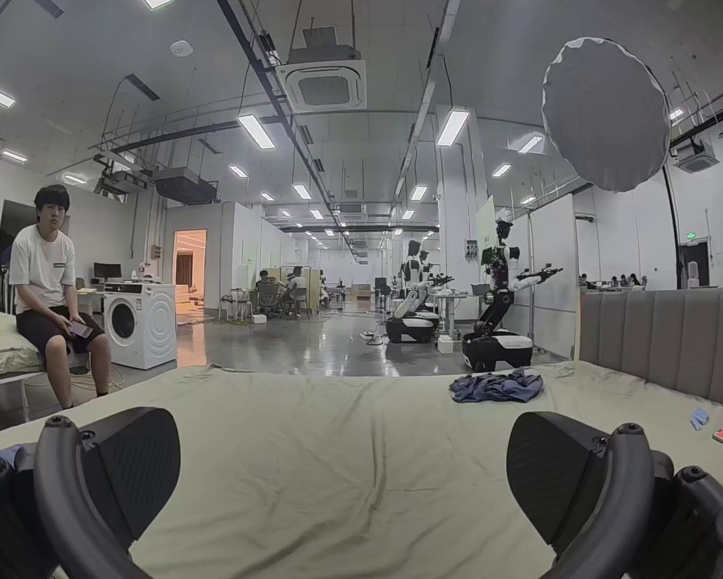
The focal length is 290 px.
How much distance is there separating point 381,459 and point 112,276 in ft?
26.775

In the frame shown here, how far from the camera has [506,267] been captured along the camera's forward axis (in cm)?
269.9

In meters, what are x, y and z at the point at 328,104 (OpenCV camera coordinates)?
(-0.419, -2.496, 3.431)

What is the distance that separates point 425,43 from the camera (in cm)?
406.5

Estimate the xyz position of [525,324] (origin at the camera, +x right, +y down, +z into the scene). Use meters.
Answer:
(2.286, 0.503, 3.695)

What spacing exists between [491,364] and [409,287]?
2.068 metres

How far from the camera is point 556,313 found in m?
2.932

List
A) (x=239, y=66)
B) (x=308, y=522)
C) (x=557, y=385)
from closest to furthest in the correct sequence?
(x=308, y=522)
(x=557, y=385)
(x=239, y=66)

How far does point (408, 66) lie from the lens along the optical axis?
4768mm

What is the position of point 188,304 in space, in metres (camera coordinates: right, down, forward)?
(-4.719, 0.476, 7.140)

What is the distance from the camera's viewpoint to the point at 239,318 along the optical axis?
21.829ft

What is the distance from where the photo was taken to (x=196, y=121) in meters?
5.905

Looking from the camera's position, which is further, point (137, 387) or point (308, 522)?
point (137, 387)

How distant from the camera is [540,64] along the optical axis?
12.996 feet

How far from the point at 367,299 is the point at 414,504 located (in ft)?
25.587

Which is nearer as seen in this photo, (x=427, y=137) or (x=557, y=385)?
(x=557, y=385)

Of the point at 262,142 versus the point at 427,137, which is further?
the point at 427,137

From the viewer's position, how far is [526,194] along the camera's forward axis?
858.0 cm

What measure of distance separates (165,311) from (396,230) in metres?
6.782

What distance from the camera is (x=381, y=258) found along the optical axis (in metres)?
8.335

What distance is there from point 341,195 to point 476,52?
5.780m

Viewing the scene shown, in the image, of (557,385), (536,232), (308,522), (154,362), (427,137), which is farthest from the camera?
(427,137)

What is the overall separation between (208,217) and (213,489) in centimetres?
801.4
